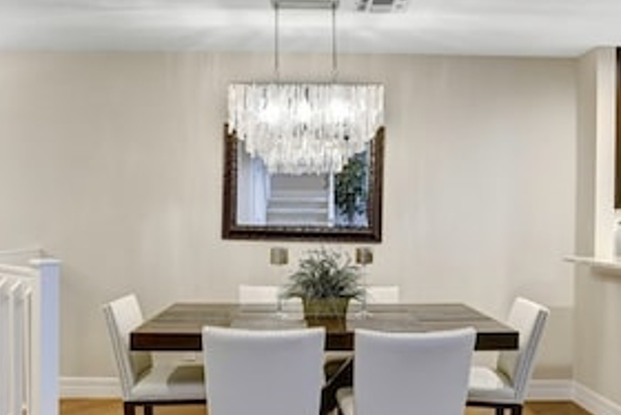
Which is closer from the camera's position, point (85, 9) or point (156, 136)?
point (85, 9)

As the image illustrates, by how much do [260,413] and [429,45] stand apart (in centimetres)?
286

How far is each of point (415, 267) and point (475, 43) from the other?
1.62 m

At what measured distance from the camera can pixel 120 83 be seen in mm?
4682

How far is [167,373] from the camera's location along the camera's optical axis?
337cm

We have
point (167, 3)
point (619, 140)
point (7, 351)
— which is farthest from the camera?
point (619, 140)

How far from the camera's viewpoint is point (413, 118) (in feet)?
15.4

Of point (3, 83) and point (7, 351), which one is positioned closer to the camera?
point (7, 351)

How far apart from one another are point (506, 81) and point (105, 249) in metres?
3.20

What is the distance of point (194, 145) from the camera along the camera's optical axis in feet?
15.3

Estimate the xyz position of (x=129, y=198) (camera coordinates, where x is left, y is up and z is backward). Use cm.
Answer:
(134, 6, -467)

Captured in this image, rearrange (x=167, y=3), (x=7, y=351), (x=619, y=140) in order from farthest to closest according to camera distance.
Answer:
1. (x=619, y=140)
2. (x=167, y=3)
3. (x=7, y=351)

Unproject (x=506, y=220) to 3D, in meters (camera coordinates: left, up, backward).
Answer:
(-1.44, -0.10, -4.68)

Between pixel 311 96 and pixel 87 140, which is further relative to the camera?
pixel 87 140

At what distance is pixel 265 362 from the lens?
98.5 inches

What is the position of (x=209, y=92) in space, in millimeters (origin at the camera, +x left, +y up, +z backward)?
(745, 842, -4678)

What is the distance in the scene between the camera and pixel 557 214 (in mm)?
4692

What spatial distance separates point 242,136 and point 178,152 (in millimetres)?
953

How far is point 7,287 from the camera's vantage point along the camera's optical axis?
2746 millimetres

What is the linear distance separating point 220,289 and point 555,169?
2.61 metres

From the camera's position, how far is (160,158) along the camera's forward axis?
15.4 ft

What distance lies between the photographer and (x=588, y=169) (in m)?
4.50

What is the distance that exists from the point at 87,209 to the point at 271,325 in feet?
7.11
